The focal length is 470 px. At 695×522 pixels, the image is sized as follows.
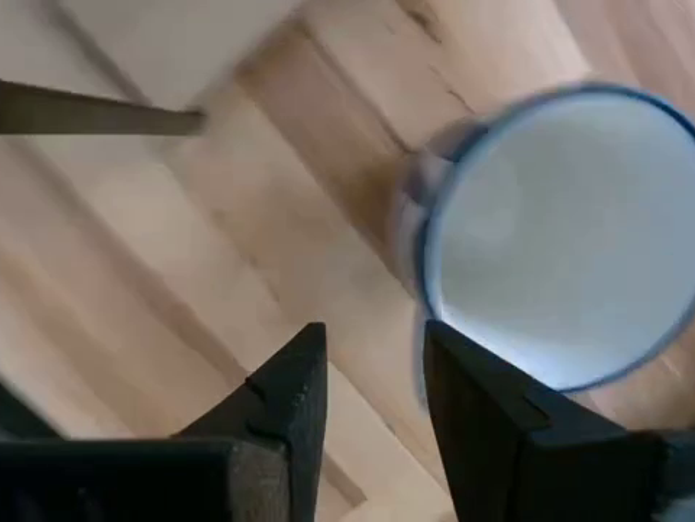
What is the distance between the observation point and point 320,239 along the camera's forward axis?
0.227 metres

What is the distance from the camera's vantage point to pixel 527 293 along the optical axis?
0.140 m

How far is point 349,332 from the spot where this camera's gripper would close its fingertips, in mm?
132

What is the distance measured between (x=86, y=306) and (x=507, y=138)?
0.667 feet

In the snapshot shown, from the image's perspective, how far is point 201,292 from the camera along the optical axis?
227mm

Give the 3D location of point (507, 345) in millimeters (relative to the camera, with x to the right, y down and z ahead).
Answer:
(46, 25, 137)

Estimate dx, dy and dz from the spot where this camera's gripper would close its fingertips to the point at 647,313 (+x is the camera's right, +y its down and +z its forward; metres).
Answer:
(0.078, -0.004, 0.026)

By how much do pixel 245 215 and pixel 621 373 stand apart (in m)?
0.162

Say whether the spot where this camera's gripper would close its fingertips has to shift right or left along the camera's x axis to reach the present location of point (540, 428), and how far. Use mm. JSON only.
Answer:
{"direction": "right", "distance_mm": 18}

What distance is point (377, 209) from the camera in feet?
0.741

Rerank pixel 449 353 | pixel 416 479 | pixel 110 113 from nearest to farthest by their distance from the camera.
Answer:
pixel 449 353 < pixel 110 113 < pixel 416 479

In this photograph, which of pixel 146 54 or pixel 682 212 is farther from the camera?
pixel 146 54

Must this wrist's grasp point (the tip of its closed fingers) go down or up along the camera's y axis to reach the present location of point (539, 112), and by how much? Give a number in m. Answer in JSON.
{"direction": "up", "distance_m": 0.055}

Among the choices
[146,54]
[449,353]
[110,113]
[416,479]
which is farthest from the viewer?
[416,479]

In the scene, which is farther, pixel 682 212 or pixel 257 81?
pixel 257 81

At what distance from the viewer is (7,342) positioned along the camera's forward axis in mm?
223

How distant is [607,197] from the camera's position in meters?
0.131

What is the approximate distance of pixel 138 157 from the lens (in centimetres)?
21.0

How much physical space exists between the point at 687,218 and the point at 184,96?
16.1 cm

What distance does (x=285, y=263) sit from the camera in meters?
0.228

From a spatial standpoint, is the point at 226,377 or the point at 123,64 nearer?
the point at 123,64

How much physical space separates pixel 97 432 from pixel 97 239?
0.102m

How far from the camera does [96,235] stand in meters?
0.216

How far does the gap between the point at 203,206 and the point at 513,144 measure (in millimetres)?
146

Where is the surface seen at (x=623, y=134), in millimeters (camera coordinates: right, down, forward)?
(70, -32, 121)

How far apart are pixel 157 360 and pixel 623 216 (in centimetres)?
20.9

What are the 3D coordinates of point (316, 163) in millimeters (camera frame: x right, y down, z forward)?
(-15, -45, 218)
